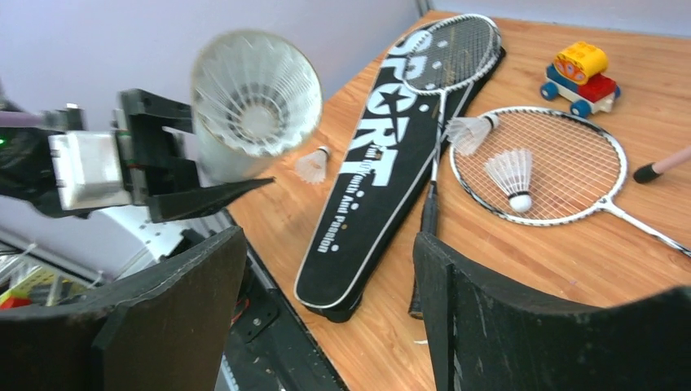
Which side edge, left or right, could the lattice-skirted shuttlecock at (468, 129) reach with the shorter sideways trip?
right

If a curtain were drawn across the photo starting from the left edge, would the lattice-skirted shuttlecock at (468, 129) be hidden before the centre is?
no

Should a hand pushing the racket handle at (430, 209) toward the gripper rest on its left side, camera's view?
no

